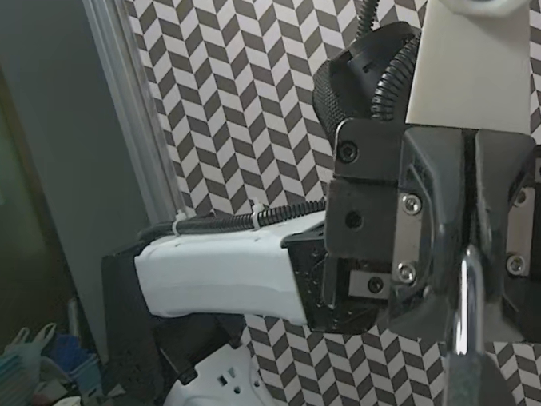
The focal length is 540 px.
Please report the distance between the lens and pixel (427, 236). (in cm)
roughly 17.1 cm
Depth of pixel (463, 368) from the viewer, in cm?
roughly 8.9 cm
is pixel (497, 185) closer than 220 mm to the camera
yep
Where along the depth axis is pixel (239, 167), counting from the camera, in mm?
roughly 730 mm
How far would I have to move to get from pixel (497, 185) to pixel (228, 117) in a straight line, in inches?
roughly 22.9 in
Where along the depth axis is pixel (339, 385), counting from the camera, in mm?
roughly 776 mm
